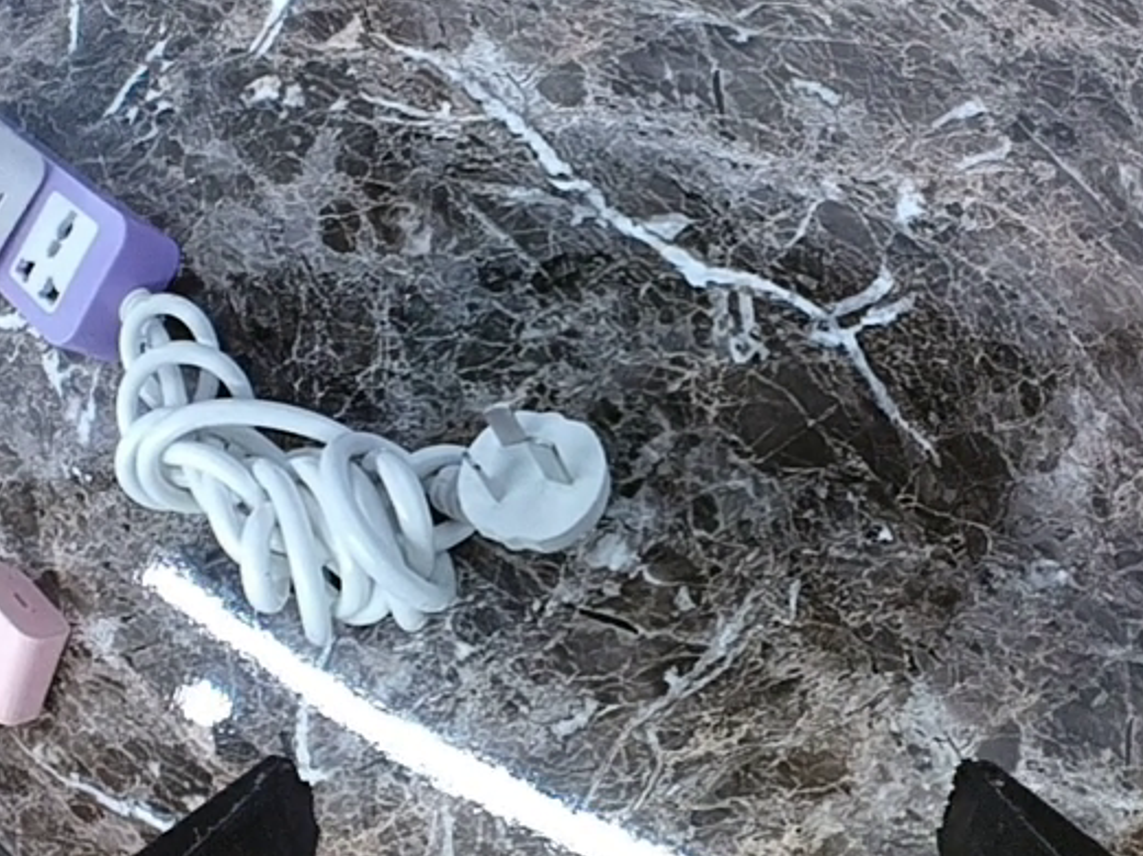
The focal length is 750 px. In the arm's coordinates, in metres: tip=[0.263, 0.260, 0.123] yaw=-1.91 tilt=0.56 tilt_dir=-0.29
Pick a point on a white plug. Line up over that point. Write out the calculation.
White plug: pixel (534, 475)
Spot straight below the gripper: (644, 661)
Gap right in the picture ~ -0.024 m
Gap up in the picture ~ 0.051 m
Picture right, in the arm's axes = (cos(yaw), sin(yaw)) = (cos(-1.91), sin(-1.91)) = (-0.333, -0.943)
Picture up, in the arm's axes = (-sin(yaw), cos(yaw)) = (0.943, -0.333)
Move = gap right * picture right + gap up * picture up = -0.024 * (-0.333, -0.943) + 0.051 * (0.943, -0.333) = (0.056, 0.006) m
Goal = tip + move = (0.263, 0.260) + (0.056, 0.006) = (0.319, 0.266) m
Distance to move = sqrt(0.056**2 + 0.006**2) = 0.056 m
Already lined up (within 0.02 m)? 0.056 >= 0.02, so no
